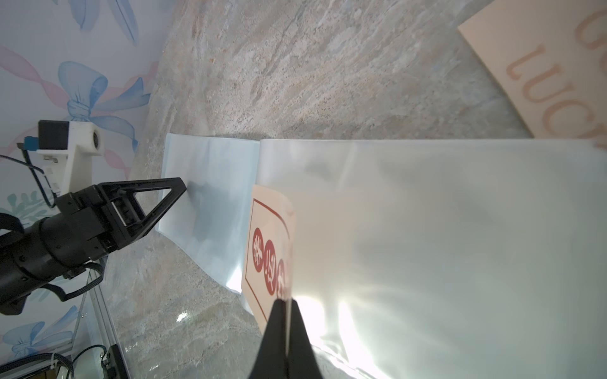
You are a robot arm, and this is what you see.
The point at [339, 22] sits 0.178 m from the camera.
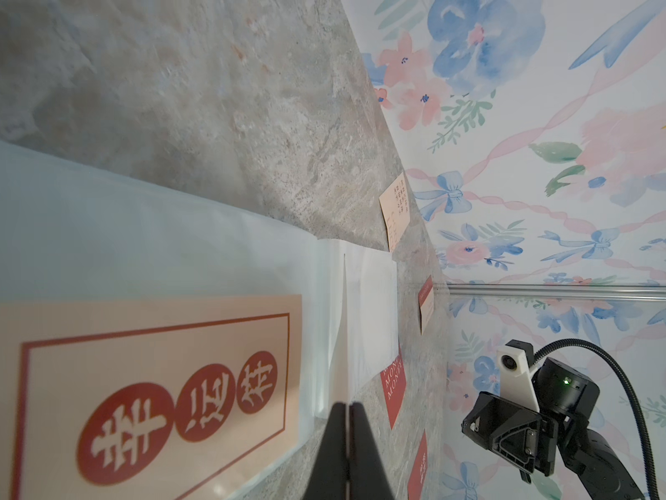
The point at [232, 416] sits 0.148 m from the camera.
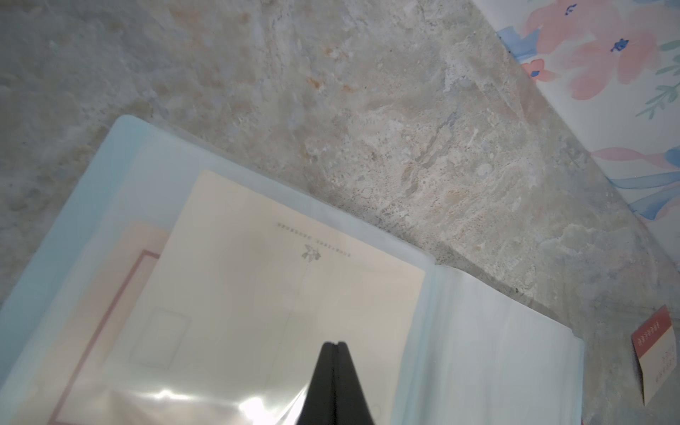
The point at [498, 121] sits 0.249 m from the camera.
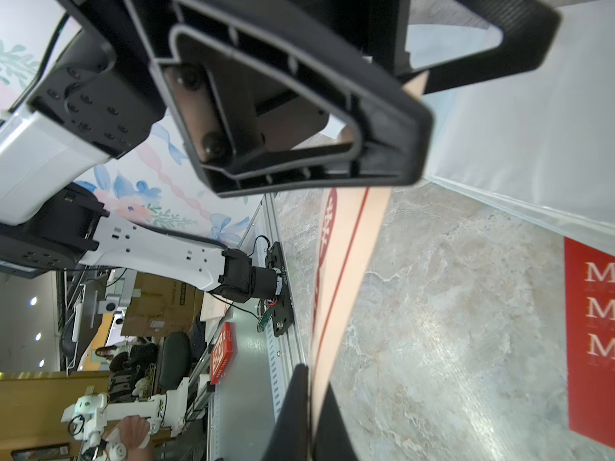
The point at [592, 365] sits 0.163 m from the camera.
